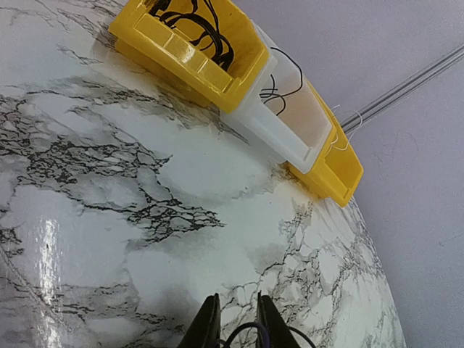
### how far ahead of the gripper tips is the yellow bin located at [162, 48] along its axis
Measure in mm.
116 mm.

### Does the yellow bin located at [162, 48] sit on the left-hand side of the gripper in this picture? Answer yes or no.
Yes.

